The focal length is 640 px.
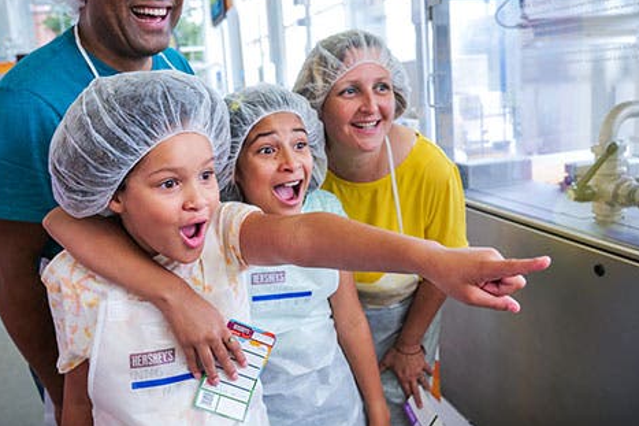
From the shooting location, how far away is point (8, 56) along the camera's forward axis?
32.4ft

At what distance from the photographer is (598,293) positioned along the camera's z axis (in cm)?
153

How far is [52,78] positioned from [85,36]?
0.50 ft

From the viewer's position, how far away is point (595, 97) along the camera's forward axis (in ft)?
5.77

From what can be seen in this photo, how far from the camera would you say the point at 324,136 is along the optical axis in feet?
4.79

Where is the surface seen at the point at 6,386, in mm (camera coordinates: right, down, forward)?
(-1573, 871, 3254)

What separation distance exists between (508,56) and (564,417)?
112 centimetres

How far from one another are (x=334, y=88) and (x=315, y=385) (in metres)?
0.63

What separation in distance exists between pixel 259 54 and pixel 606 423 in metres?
5.84

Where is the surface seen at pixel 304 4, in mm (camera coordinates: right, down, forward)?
(-107, -1482, 4480)

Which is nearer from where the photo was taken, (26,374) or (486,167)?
(486,167)

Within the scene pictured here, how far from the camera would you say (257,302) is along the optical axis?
1.17m

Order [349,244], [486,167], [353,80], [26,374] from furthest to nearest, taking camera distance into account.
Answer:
[26,374], [486,167], [353,80], [349,244]

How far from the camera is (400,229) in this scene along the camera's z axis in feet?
4.59

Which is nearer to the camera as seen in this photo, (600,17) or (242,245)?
(242,245)

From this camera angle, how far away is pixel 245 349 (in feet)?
3.32

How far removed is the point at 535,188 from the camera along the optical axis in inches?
80.6

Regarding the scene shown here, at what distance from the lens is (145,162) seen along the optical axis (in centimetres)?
95

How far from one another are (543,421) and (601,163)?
75cm

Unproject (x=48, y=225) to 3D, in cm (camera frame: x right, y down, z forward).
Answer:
(-45, 2, 105)

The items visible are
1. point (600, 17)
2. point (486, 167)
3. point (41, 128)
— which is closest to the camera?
point (41, 128)

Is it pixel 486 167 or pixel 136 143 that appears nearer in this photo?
pixel 136 143

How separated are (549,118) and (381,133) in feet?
2.76
